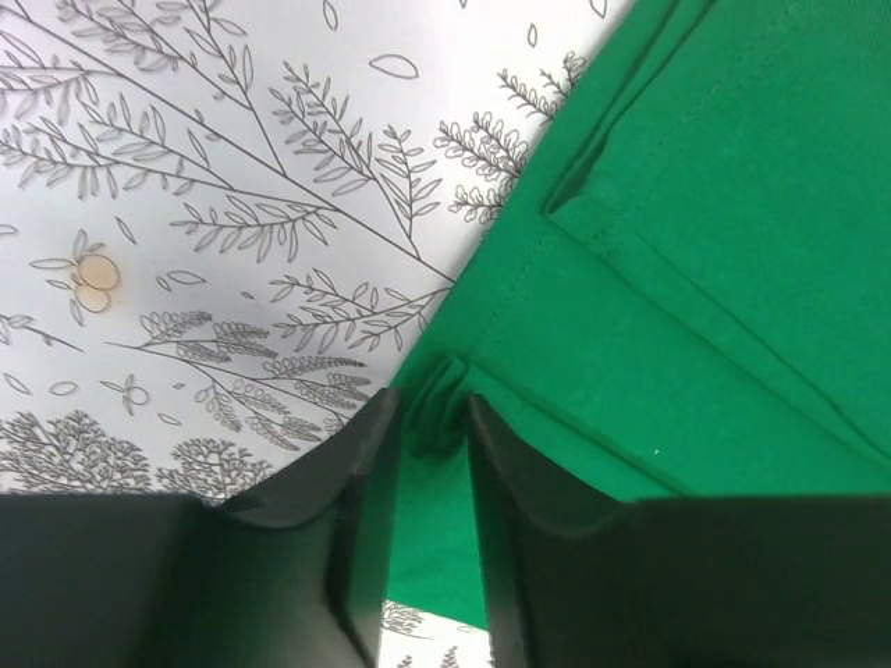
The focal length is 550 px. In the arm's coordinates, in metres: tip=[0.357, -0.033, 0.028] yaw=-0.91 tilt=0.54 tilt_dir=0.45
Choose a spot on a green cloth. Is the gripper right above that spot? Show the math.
Green cloth: pixel (670, 309)
Spot straight below the gripper: (426, 392)
Error right in the picture ~ 0.070 m
Error up in the picture ~ 0.023 m
Picture right, in the arm's axes = (cos(yaw), sin(yaw)) = (cos(-0.91), sin(-0.91)) = (0.614, -0.790)
Picture up, in the arm's axes = (-sin(yaw), cos(yaw)) = (0.790, 0.614)
Move = error right * picture right + error up * picture up = 0.070 * (0.614, -0.790) + 0.023 * (0.790, 0.614) = (0.061, -0.041) m
Target = tip + move = (0.357, -0.033) + (0.061, -0.041) = (0.418, -0.074) m
Length of the move = sqrt(0.061**2 + (-0.041)**2) = 0.073 m
Lined up (within 0.02 m)? 0.073 >= 0.02, so no
